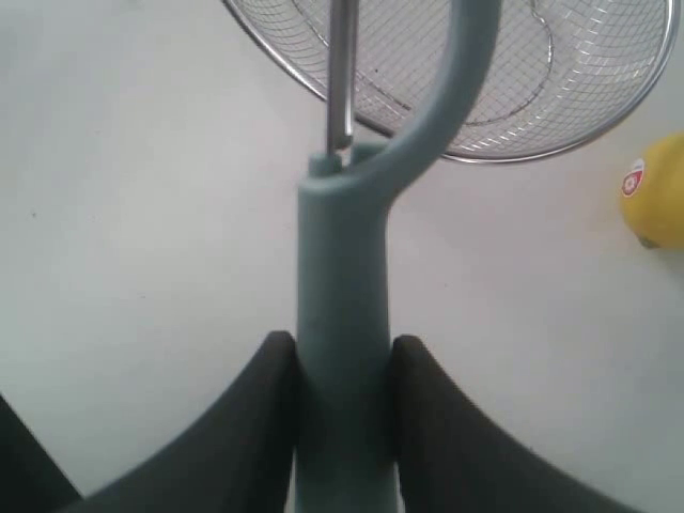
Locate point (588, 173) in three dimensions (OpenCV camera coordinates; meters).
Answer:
(0.153, -0.037, 0.328)

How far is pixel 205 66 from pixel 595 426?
33.0cm

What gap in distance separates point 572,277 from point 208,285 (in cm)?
22.1

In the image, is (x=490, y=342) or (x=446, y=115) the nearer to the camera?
(x=446, y=115)

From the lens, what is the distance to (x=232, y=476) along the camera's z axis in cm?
6.6

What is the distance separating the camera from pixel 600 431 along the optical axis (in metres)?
0.294

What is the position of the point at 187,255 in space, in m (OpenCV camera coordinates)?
(-0.098, 0.014, 0.336)

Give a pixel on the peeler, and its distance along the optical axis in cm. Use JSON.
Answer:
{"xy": [342, 267], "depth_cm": 9.4}

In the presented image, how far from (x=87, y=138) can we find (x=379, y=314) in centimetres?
32.4

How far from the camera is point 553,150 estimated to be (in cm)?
26.6

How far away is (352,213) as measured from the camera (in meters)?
0.092

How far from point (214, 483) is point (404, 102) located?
310 millimetres

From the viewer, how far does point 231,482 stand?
0.065 m

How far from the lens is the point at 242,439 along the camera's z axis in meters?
0.075

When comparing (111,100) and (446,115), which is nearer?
(446,115)

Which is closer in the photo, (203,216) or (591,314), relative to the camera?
(591,314)

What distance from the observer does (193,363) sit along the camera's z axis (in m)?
0.320

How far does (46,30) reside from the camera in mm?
381
